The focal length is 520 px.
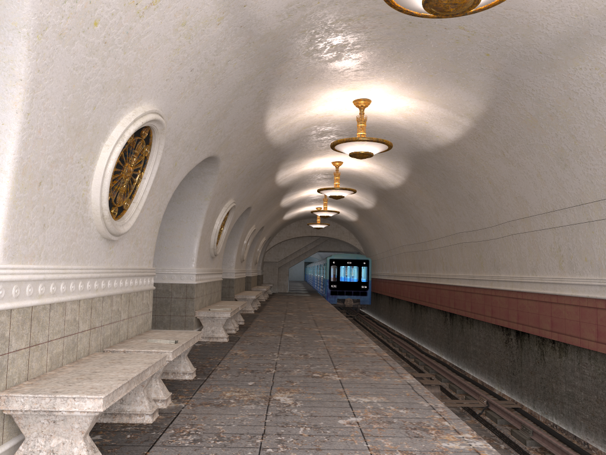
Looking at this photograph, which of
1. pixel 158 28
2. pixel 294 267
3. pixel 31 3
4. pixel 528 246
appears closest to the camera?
pixel 31 3

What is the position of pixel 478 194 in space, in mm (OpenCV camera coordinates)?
(3306, -630, 9888)

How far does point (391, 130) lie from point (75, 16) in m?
7.63

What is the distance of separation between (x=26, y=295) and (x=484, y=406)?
25.1 ft

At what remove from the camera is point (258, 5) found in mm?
4686

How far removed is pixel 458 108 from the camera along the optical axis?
7.81 meters

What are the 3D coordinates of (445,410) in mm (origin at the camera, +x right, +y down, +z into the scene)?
(1292, 1662, 4763)

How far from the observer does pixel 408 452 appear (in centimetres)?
362

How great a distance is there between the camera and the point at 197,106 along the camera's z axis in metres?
5.58

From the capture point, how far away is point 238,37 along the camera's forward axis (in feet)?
16.4

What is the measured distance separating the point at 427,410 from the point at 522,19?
391 cm

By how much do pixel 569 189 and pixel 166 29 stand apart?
18.3 feet

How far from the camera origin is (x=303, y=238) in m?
28.5

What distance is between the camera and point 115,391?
3.17 m

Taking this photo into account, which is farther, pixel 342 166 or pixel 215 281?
pixel 342 166

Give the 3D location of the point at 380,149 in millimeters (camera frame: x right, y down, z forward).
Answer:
(1231, -1241, 8366)

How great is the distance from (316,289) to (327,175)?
20.7 metres

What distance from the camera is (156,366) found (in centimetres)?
413

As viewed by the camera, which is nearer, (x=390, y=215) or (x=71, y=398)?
(x=71, y=398)

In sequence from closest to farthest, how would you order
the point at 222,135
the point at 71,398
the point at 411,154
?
the point at 71,398 < the point at 222,135 < the point at 411,154

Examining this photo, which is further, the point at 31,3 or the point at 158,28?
the point at 158,28

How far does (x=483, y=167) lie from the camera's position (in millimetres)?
8983

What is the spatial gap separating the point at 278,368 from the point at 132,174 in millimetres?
3054
